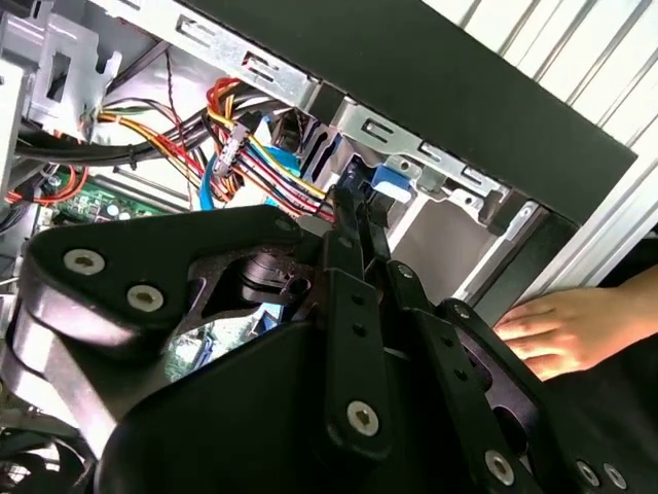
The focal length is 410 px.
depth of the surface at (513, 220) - 18.2 centimetres
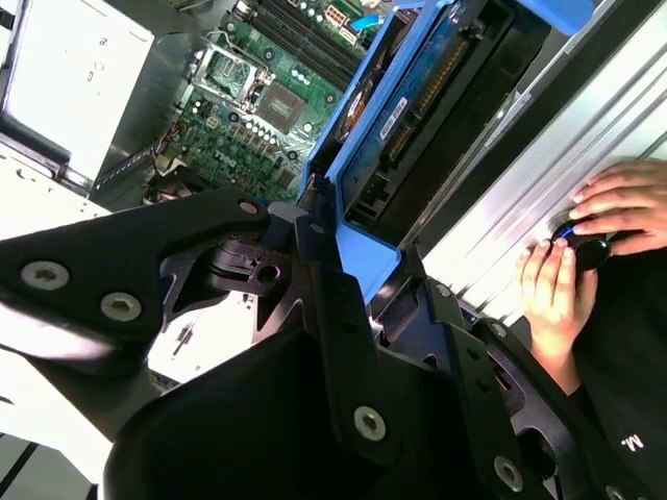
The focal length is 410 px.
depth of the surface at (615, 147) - 46.7 centimetres
